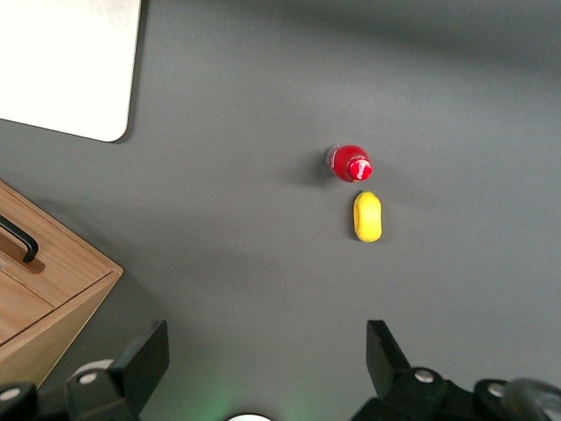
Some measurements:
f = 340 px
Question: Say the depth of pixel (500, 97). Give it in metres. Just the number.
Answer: 0.544

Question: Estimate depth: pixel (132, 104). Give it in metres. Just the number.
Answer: 0.556

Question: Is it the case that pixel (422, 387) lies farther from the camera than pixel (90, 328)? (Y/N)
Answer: N

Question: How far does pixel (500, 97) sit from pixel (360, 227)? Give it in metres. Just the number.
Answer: 0.310

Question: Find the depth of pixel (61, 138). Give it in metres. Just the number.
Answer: 0.570

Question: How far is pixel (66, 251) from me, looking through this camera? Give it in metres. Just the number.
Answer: 0.553

